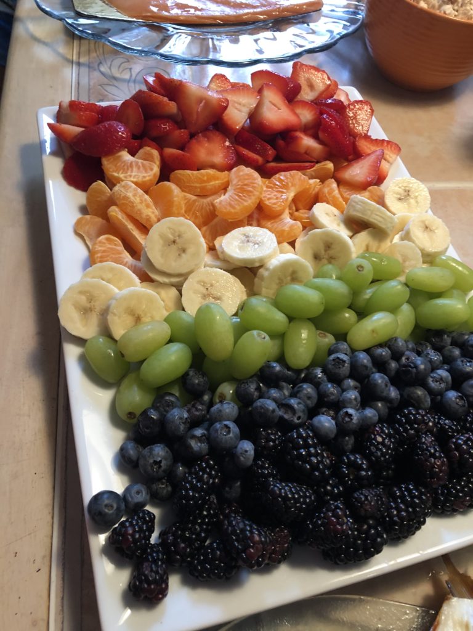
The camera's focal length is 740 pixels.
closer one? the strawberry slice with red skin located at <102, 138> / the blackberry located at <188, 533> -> blackberry
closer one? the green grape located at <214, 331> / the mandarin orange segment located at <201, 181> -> green grape
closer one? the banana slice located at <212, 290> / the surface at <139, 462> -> surface at <139, 462>
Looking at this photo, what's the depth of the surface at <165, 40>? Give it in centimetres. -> 50.3
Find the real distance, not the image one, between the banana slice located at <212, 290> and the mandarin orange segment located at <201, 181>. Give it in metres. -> 0.072
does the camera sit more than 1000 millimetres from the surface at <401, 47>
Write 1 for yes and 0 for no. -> 0
